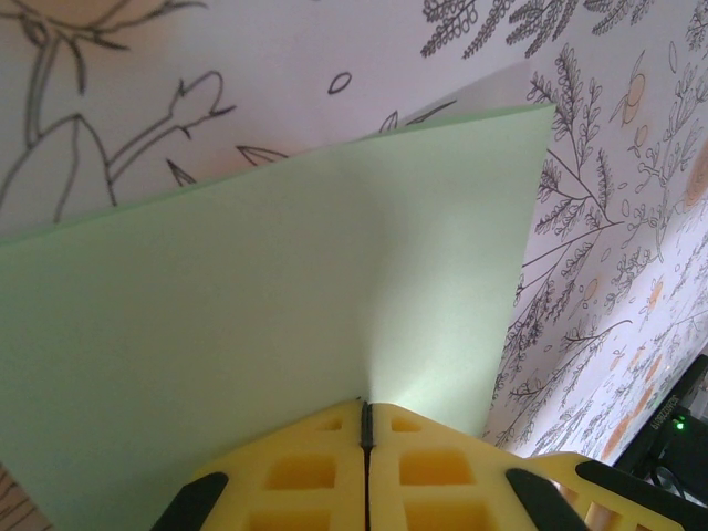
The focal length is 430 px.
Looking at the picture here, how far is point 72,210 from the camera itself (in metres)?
0.046

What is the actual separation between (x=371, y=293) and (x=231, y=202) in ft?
0.108

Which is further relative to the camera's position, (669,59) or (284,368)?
(669,59)

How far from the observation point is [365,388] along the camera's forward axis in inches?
3.60

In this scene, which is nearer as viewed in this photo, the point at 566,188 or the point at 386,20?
the point at 386,20

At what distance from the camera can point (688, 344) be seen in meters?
0.359

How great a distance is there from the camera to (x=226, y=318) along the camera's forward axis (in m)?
0.063

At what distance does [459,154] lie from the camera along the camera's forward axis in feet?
0.266

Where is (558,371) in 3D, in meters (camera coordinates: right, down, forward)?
(0.079, 0.041, 0.169)

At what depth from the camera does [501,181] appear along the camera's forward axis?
3.64 inches

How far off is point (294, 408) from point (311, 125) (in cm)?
5.0

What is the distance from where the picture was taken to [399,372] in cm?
9.6

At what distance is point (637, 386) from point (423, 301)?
0.893ft

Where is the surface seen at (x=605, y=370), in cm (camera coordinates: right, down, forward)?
(12.5, 5.2, 21.6)

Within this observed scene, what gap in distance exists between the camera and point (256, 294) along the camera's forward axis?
0.065 meters

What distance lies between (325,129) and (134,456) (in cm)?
5.5

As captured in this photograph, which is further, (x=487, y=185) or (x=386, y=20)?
(x=487, y=185)

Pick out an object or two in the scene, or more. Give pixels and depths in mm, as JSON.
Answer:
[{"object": "green light", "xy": [678, 426], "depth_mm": 377}, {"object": "paper", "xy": [277, 299], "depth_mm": 67}]
